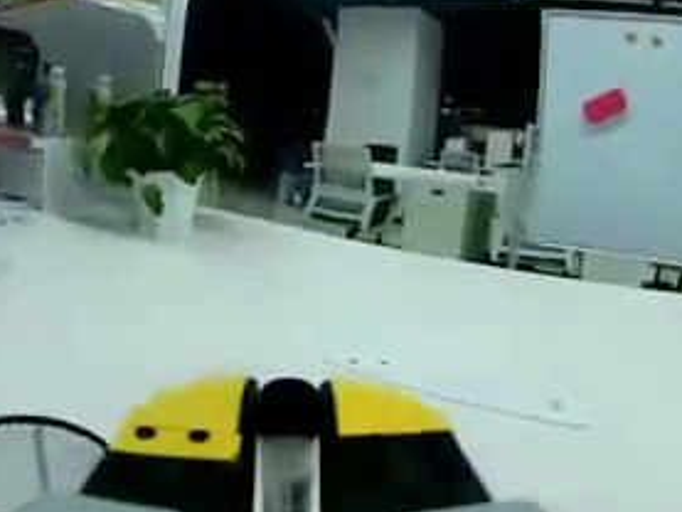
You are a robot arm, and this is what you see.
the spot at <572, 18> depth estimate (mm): 1113
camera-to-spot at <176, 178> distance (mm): 996
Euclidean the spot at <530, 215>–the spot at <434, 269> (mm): 378
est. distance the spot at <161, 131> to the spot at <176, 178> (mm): 102
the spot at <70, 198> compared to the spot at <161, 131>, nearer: spot at <161, 131>
